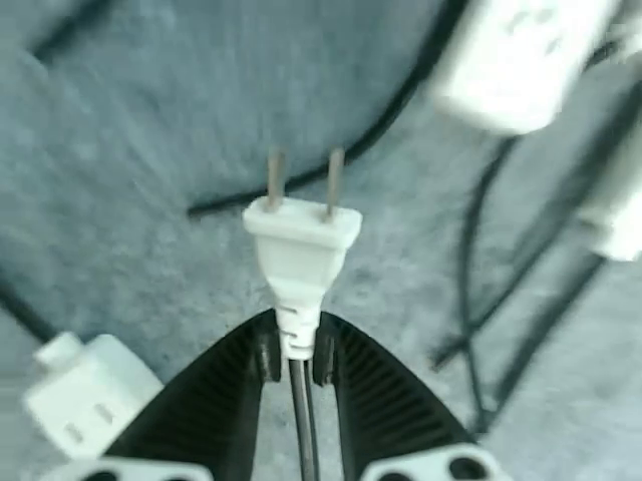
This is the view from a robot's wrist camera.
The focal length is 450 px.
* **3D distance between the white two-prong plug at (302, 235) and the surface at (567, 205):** 9.3 cm.
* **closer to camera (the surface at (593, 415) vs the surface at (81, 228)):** The surface at (81, 228).
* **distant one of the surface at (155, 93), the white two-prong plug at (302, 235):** The surface at (155, 93).
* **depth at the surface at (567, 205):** 14.4 cm.
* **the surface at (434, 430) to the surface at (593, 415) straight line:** 11.9 cm.
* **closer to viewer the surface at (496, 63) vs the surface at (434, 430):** The surface at (434, 430).
